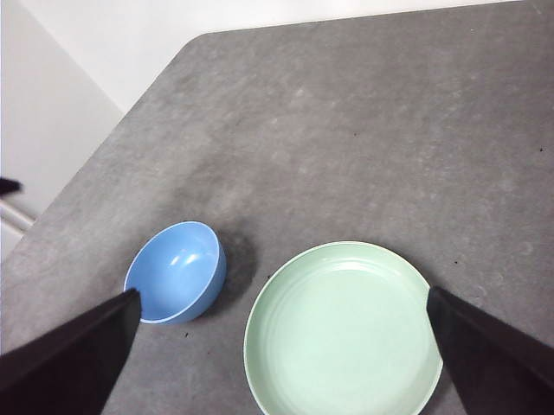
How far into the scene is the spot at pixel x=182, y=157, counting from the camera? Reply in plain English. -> From the lens, the spot at pixel x=182, y=157 is about 69.6 centimeters away.
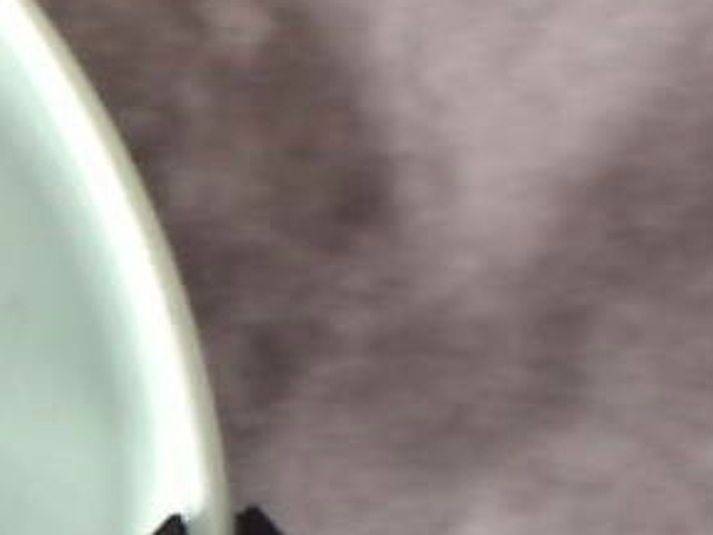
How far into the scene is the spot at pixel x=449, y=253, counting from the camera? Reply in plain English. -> From the lens, the spot at pixel x=449, y=253 is about 12.8 centimeters away.
